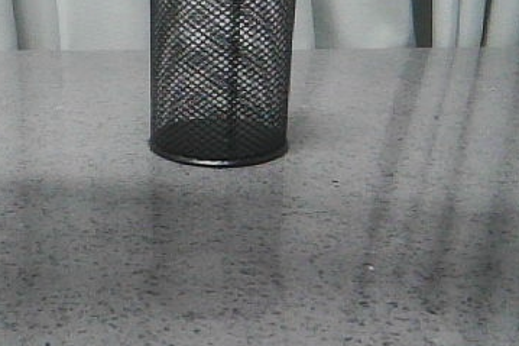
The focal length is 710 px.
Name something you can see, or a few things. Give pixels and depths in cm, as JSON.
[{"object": "black mesh pen bucket", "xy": [227, 107], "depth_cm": 37.0}]
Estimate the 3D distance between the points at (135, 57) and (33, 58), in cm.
11.1
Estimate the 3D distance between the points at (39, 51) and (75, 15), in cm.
7.5
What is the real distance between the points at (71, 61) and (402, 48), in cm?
32.9
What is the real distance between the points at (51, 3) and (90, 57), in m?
0.071
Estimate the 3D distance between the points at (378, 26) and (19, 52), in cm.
35.7
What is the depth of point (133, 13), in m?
0.662
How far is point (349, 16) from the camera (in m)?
0.701
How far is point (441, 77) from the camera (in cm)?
69.6
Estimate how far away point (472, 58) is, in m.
0.692
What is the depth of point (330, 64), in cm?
71.9
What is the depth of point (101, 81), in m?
0.686
